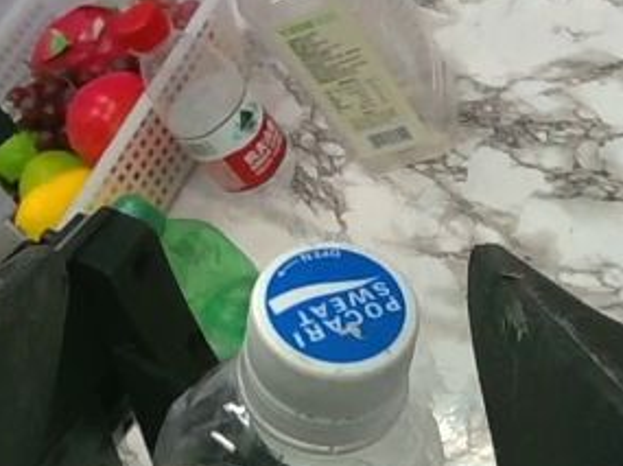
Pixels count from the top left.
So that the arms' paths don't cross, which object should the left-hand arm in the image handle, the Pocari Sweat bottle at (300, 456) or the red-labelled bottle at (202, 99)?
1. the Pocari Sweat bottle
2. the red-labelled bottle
2.

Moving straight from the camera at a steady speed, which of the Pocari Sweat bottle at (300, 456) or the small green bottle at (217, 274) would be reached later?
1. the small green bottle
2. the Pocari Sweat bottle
1.

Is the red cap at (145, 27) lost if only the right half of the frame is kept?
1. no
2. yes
2.

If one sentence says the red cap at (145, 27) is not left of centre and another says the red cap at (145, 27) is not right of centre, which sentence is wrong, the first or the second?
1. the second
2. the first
2.

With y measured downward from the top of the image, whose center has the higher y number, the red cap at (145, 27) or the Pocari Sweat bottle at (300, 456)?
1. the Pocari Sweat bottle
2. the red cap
1.

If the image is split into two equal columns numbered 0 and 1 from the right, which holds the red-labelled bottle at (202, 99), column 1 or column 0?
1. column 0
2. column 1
2.

